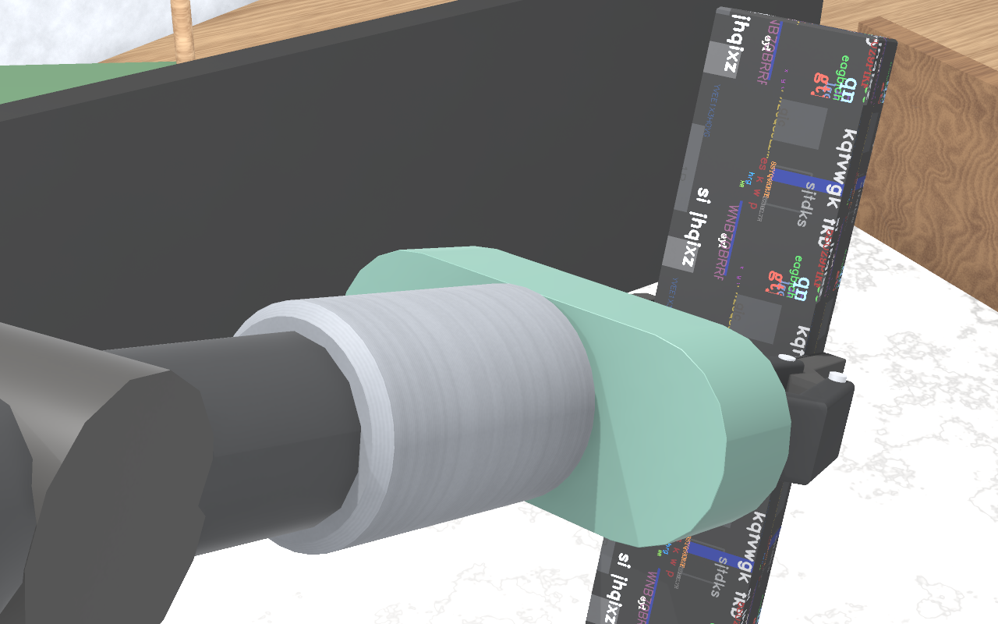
Depth reading at the spot at (828, 285)? Use cm.
around 43.7 cm
How far does the camera sit from the spot at (990, 53)? Use cm.
around 353.4 cm
How far back from the lens is the spot at (518, 331)? Use cm.
around 33.8 cm
Compute the depth of the spot at (414, 127) in camera coordinates. Use cm.
around 94.7 cm
dist the spot at (518, 331) to the spot at (414, 127)? Use cm.
around 62.2 cm
Tell me which of the spot at (166, 5) and the spot at (332, 399) is more distant from the lens.
the spot at (166, 5)
For this image, determine the depth of the spot at (51, 366). Use cm.
around 24.0 cm
